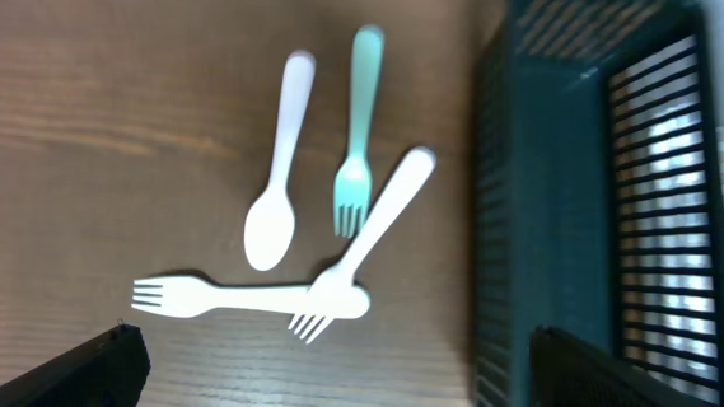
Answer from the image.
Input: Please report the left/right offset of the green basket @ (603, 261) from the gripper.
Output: Right by 20.1 cm
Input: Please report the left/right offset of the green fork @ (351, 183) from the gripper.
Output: Right by 1.3 cm
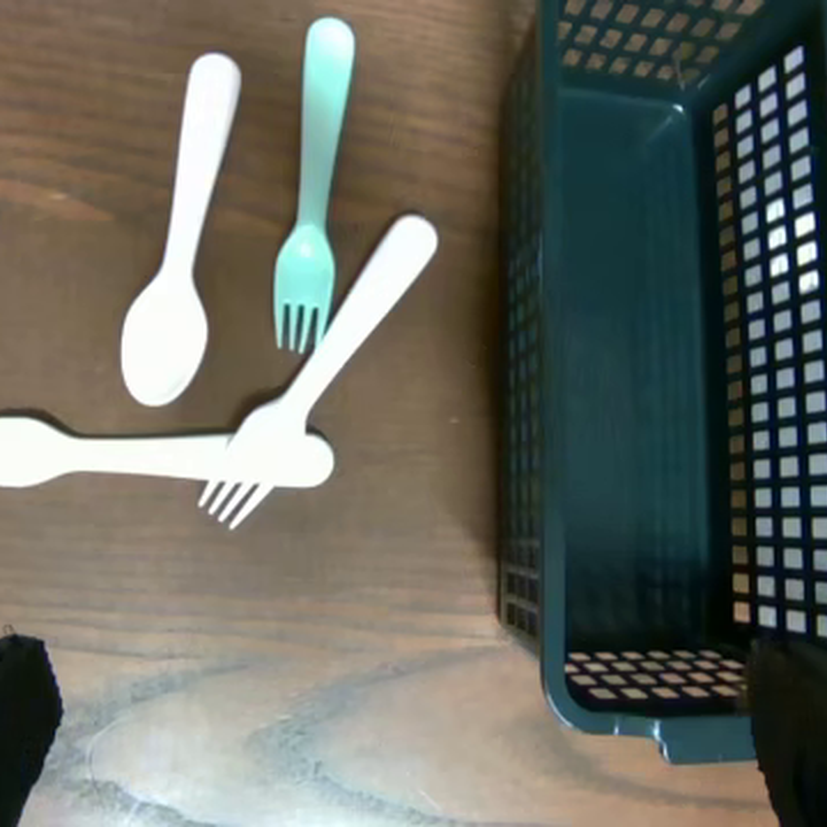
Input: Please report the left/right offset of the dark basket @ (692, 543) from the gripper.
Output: Right by 13.9 cm
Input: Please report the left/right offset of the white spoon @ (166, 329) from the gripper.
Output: Left by 9.2 cm
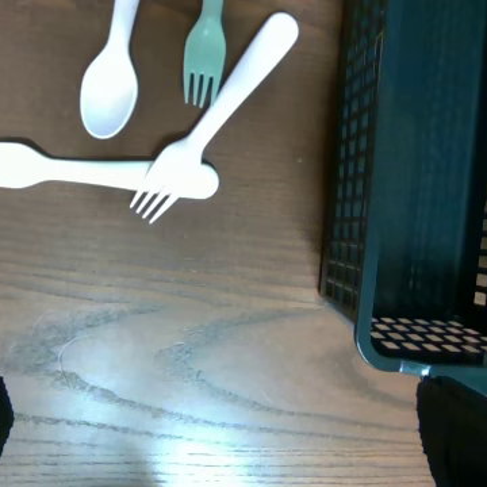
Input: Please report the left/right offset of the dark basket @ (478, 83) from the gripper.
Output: Right by 18.7 cm
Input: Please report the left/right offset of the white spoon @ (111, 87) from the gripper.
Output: Left by 5.8 cm
